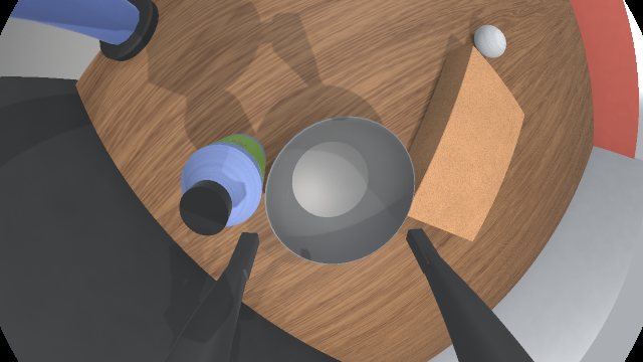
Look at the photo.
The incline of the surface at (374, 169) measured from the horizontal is 44 deg.
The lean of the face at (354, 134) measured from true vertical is 39 deg.
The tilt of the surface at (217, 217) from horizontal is 0 deg.
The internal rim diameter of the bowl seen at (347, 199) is 15.3 centimeters.
